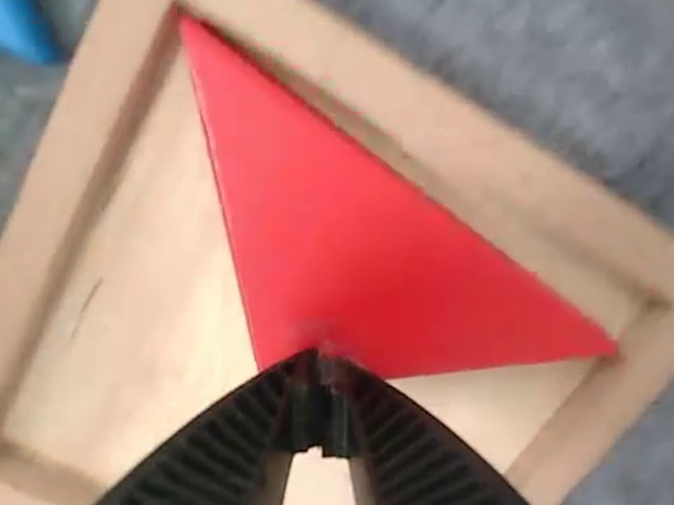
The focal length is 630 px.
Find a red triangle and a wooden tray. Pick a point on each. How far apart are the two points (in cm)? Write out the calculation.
Red triangle: at (355, 267), depth: about 11.4 cm
Wooden tray: at (106, 334), depth: about 12.6 cm
Difference across the image: about 5.1 cm
Depth difference = 12.6 - 11.4 = 1.2 cm
Distance = sqrt(difference across the image^2 + depth difference^2) = sqrt(5.1^2 + 1.2^2) = 5.2 cm
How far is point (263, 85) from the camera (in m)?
0.101
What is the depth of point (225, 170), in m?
0.106
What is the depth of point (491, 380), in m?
0.131
